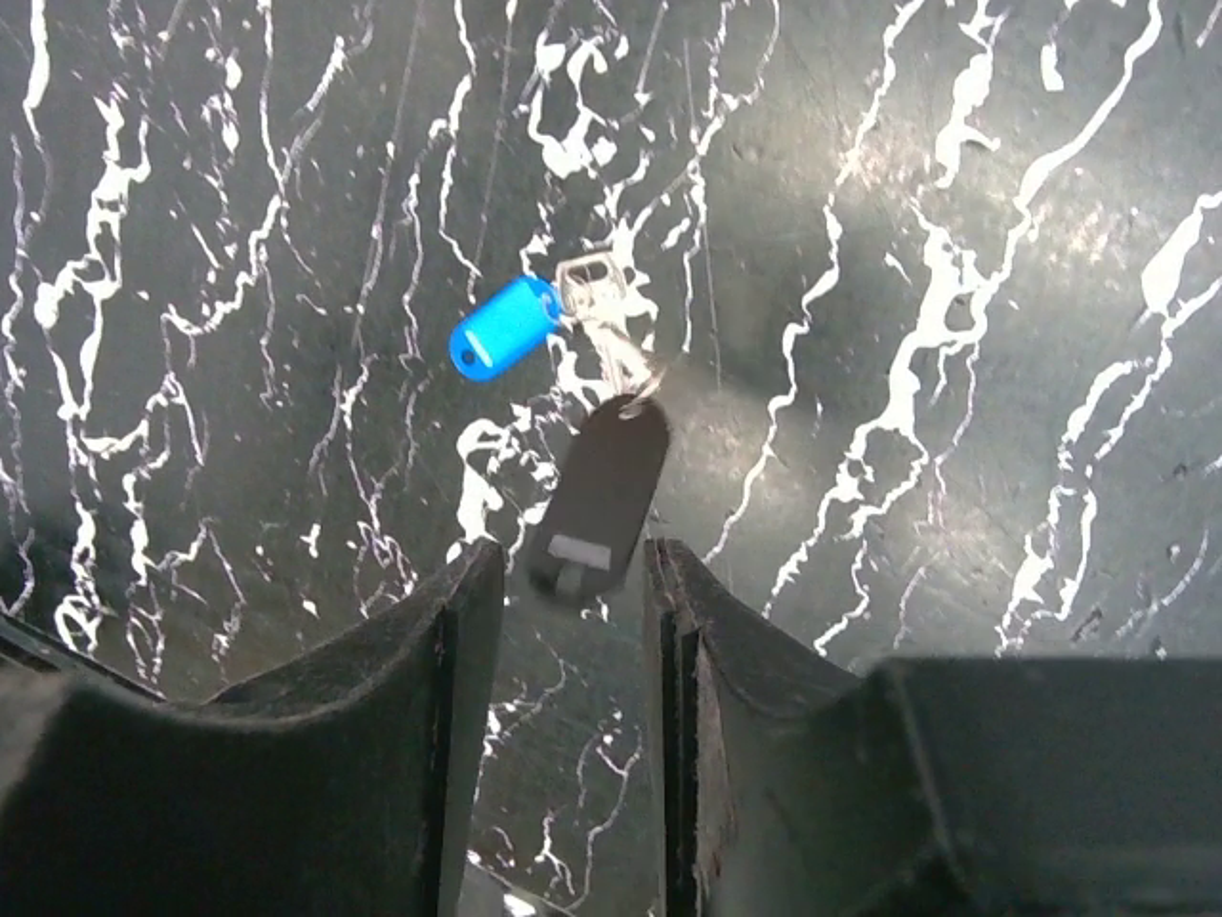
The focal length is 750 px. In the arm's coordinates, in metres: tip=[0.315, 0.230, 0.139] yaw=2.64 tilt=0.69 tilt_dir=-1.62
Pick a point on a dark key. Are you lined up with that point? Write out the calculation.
Dark key: pixel (631, 430)
Where the gripper would land if lowered vertically: (699, 425)
Error right in the picture: about -0.023 m
Error up in the picture: about -0.002 m
Picture right, in the arm's axes = (cos(yaw), sin(yaw)) = (cos(2.64), sin(2.64)) = (-0.877, 0.481)
Picture up, in the arm's axes = (-sin(yaw), cos(yaw)) = (-0.481, -0.877)
Move = error right * picture right + error up * picture up = -0.023 * (-0.877, 0.481) + (-0.002) * (-0.481, -0.877) = (0.021, -0.009) m
New position = tip + move = (0.315, 0.230) + (0.021, -0.009) = (0.336, 0.221) m
Distance to move = sqrt(0.021^2 + (-0.009)^2) = 0.023 m
Lined up (within 0.02 m)? 0.023 >= 0.02, so no
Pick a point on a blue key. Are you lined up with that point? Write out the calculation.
Blue key: pixel (520, 316)
Where the gripper would land if lowered vertically: (699, 425)
Error right in the picture: about -0.063 m
Error up in the picture: about 0.036 m
Picture right, in the arm's axes = (cos(yaw), sin(yaw)) = (cos(2.64), sin(2.64)) = (-0.877, 0.481)
Picture up, in the arm's axes = (-sin(yaw), cos(yaw)) = (-0.481, -0.877)
Move = error right * picture right + error up * picture up = -0.063 * (-0.877, 0.481) + 0.036 * (-0.481, -0.877) = (0.038, -0.062) m
New position = tip + move = (0.315, 0.230) + (0.038, -0.062) = (0.353, 0.168) m
Distance to move = sqrt(0.038^2 + (-0.062)^2) = 0.073 m
Lined up (within 0.02 m)? 0.073 >= 0.02, so no
